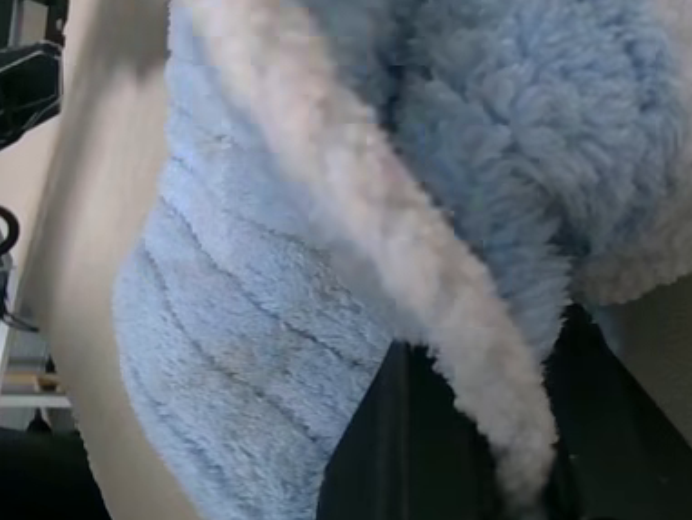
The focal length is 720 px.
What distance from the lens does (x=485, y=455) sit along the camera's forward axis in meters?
0.060

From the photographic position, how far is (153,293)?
125mm

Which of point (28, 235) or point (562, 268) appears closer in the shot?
point (562, 268)

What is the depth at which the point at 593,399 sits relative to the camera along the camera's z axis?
0.062 meters

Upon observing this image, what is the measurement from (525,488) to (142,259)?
0.295ft

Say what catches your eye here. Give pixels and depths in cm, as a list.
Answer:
- white stitched edging (462, 326): 6.1 cm

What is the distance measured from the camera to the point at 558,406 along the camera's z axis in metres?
0.061

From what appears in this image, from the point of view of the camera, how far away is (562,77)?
0.207ft

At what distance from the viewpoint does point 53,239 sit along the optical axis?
37.1 centimetres

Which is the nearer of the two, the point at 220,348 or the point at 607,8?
the point at 607,8

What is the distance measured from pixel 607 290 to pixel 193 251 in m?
0.067

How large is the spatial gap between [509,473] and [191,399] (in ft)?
0.201

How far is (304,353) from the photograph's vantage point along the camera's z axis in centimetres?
9.3

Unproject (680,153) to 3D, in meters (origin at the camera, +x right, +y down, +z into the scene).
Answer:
(0.031, -0.010, 0.064)

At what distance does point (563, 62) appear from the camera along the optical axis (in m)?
0.063

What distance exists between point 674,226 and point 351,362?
0.039 metres

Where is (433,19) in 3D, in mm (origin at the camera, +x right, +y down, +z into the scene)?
(8, -23, 69)

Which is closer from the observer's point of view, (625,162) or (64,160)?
(625,162)
